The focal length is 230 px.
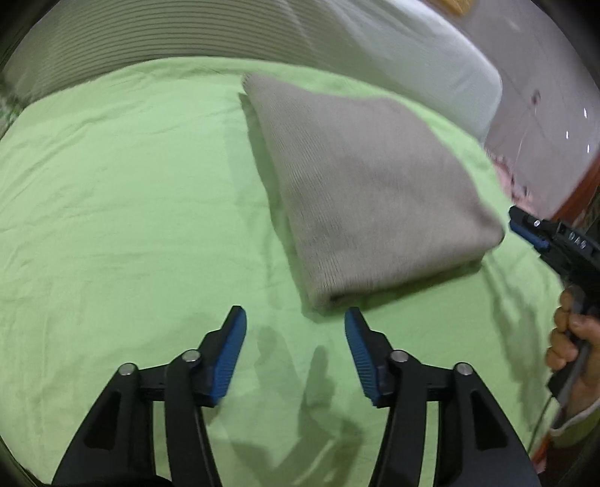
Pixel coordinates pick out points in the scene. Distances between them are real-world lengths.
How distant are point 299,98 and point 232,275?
0.547 feet

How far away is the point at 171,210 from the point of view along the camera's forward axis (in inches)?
5.56

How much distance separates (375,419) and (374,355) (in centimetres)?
7.6

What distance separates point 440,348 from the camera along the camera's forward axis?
14.1 cm

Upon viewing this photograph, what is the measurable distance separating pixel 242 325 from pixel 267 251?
5.5cm

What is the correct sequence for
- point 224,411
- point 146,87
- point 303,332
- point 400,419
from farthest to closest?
point 146,87
point 303,332
point 224,411
point 400,419

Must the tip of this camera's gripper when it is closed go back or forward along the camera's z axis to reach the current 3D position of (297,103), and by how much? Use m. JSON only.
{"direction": "forward", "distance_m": 0.046}

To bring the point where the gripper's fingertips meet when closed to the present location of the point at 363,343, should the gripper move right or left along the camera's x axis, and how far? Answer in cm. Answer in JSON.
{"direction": "right", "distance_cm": 2.6}

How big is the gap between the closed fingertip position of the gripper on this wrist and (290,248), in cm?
4.1

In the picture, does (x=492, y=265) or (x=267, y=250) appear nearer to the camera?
(x=267, y=250)

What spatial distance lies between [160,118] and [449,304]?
333mm

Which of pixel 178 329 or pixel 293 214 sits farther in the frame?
pixel 293 214

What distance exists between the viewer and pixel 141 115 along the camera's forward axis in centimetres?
17.8

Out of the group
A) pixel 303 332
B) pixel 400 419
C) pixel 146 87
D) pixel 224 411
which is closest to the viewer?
pixel 400 419

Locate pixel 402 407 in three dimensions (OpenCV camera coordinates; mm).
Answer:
(30, 44, 49)

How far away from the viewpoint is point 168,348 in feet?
0.335

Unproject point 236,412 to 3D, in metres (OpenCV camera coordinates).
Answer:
(-0.031, 0.083, 0.095)

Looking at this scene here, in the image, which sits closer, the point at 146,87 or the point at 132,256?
the point at 132,256

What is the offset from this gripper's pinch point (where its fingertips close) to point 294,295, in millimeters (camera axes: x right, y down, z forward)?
(-1, -8, 6)

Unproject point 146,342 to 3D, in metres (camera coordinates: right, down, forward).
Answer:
(-0.082, 0.050, 0.100)

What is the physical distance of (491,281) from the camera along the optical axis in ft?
0.663

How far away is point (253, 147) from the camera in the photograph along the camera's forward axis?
0.196 metres

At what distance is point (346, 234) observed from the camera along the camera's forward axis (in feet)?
0.440

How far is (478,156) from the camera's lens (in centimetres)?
42.4

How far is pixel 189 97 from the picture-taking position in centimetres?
21.3
